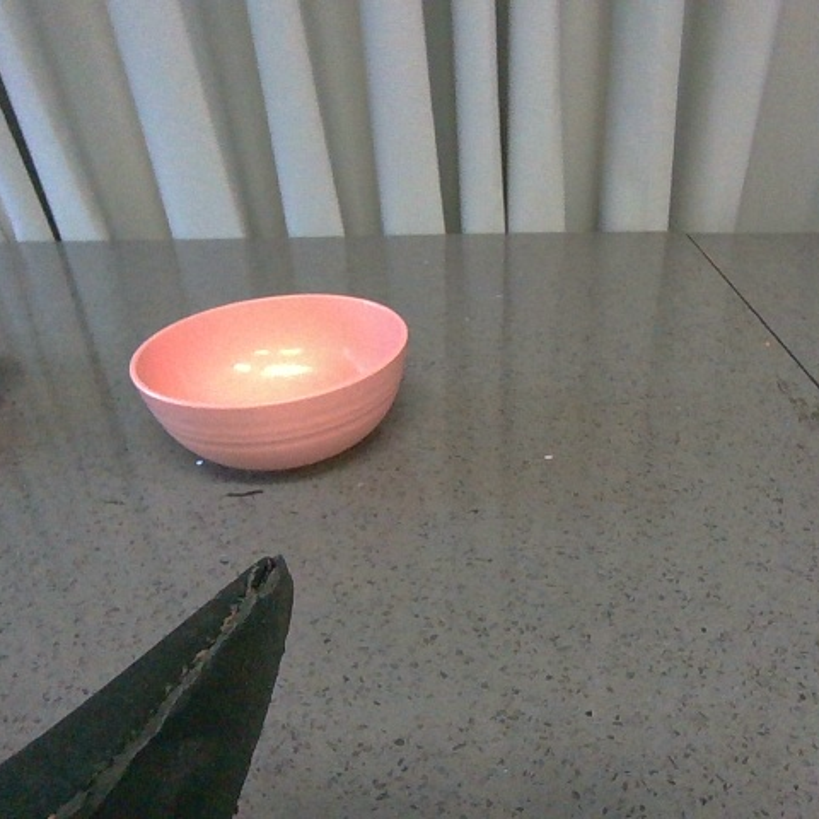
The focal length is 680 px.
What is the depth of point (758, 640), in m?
0.249
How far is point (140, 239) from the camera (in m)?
0.747
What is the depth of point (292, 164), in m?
0.693
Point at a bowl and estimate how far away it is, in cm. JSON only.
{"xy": [275, 383], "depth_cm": 40.2}
